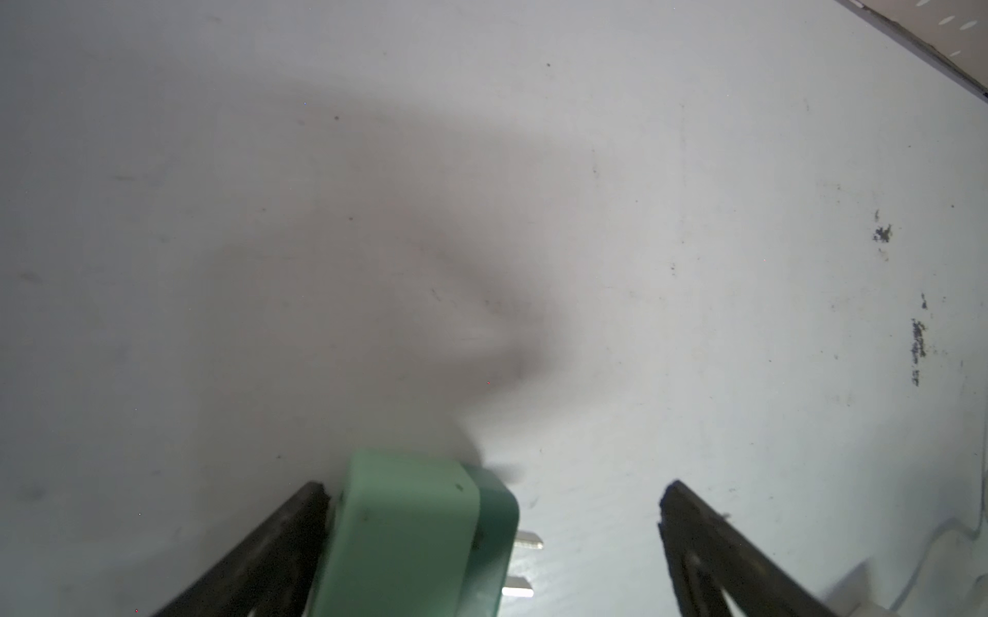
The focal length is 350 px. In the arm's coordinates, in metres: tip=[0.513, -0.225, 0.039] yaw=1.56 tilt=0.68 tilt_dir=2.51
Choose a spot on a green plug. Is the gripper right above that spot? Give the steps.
Green plug: pixel (417, 533)
Going straight down, the gripper lands at: (488, 501)
Gap right in the picture: about -0.021 m
Gap up in the picture: about -0.001 m
Picture right, in the arm's axes = (cos(yaw), sin(yaw)) = (cos(1.56), sin(1.56)) = (0.011, 1.000)
Picture up, in the arm's axes = (-sin(yaw), cos(yaw)) = (-1.000, 0.011)
Move = gap right * picture right + gap up * picture up = -0.021 * (0.011, 1.000) + (-0.001) * (-1.000, 0.011) = (0.001, -0.021) m
New position = tip + move = (0.513, -0.225) + (0.001, -0.021) = (0.514, -0.246) m
Distance to move = sqrt(0.001^2 + (-0.021)^2) = 0.021 m
Lined up (within 0.02 m)? 0.021 >= 0.02, so no
